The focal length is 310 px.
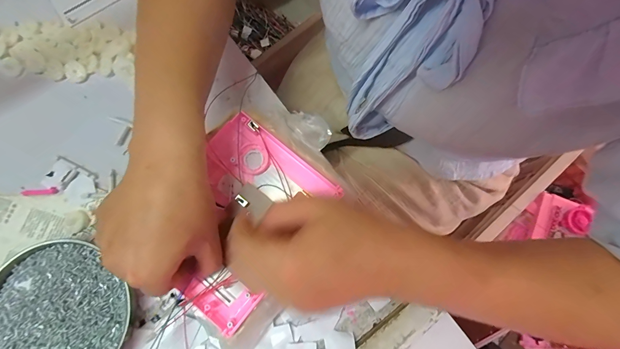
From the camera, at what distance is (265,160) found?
306 mm

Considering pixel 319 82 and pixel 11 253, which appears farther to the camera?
pixel 319 82

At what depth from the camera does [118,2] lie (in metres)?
0.380

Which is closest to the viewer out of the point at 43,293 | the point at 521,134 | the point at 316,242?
the point at 316,242

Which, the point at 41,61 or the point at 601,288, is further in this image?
the point at 41,61

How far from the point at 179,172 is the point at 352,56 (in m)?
0.189

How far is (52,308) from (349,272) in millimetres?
290

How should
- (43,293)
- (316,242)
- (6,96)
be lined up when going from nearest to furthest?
(316,242) < (43,293) < (6,96)

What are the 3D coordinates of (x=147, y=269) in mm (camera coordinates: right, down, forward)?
(-110, 64, 207)

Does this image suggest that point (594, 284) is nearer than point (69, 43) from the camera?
Yes

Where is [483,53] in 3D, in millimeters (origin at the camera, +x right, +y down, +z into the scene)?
(113, -79, 201)

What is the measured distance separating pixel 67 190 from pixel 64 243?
0.060 metres

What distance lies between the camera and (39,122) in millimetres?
338

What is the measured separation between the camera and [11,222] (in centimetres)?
31.8

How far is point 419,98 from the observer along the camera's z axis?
0.839ft

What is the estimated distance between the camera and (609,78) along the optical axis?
163 mm

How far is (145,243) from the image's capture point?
207 millimetres

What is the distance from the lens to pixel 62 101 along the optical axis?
0.345m

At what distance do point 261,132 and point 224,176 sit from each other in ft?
0.188

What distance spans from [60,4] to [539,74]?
495 millimetres

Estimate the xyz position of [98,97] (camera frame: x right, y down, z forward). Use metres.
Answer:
(-0.242, -0.088, 0.350)

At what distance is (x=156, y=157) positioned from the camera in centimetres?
21.2

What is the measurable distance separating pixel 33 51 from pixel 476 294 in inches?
19.91
